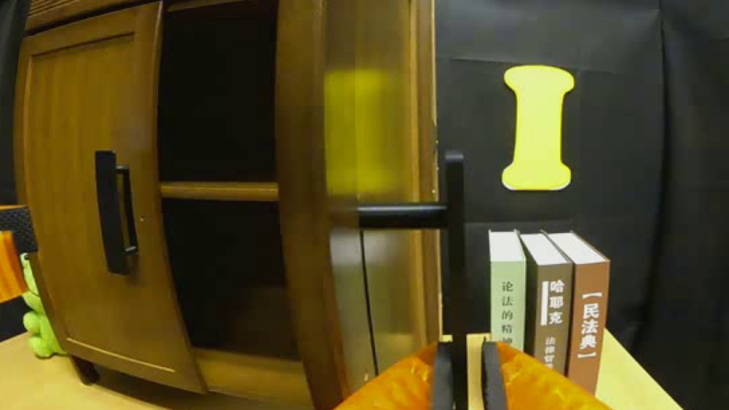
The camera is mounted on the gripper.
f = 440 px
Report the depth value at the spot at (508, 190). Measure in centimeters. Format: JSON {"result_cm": 96.0}
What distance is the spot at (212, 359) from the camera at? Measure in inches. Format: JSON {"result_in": 20.7}
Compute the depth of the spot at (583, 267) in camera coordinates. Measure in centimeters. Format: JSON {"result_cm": 41.1}
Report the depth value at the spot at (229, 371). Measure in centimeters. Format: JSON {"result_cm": 51.5}
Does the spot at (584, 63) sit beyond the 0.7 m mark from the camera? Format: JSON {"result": true}
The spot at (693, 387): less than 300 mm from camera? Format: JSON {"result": false}
